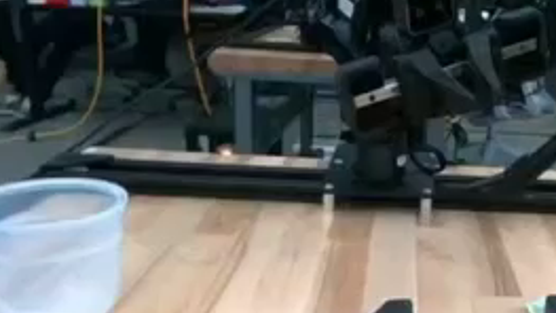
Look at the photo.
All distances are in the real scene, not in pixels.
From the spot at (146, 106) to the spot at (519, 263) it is 3899 mm.
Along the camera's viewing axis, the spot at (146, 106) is 4365 mm out.
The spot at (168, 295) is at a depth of 562 mm.
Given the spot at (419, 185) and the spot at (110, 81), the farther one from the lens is the spot at (110, 81).
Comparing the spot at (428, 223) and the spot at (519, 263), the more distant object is the spot at (428, 223).
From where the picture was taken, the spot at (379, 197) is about 757 mm away.
